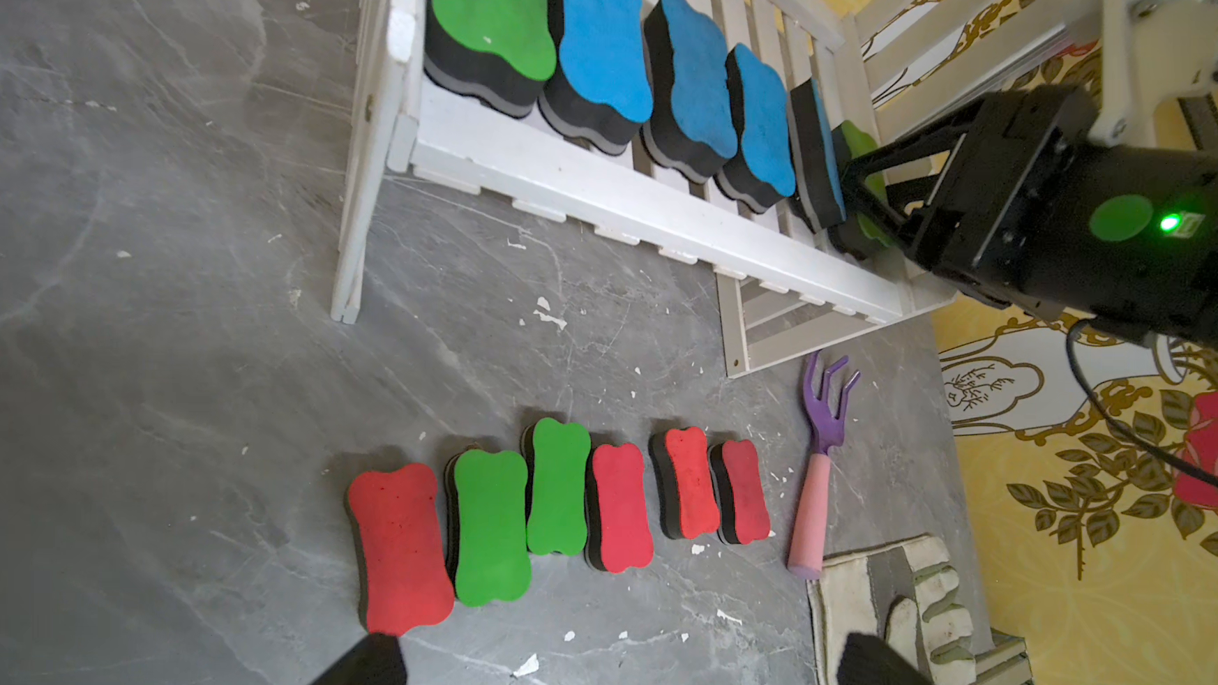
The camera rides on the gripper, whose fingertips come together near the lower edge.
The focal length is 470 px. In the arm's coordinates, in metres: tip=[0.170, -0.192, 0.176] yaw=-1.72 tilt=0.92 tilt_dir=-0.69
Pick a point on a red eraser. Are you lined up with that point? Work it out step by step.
Red eraser: at (399, 549)
Spot straight below the gripper: (429, 594)
Offset right in the image ≈ -0.015 m
Offset up in the image ≈ 0.020 m
Image right, in the arm's axes = (cos(yaw), sin(yaw)) = (cos(-1.72), sin(-1.72)) = (-0.149, -0.989)
Image up, in the arm's axes = (-sin(yaw), cos(yaw)) = (0.989, -0.149)
Move = offset right * image right + offset up * image up = -0.015 * (-0.149, -0.989) + 0.020 * (0.989, -0.149) = (0.022, 0.012) m
Goal = tip + move = (0.170, -0.192) + (0.022, 0.012) = (0.192, -0.180) m
Length of the move = sqrt(0.022^2 + 0.012^2) = 0.025 m
Lined up (within 0.02 m)? 0.025 >= 0.02, so no
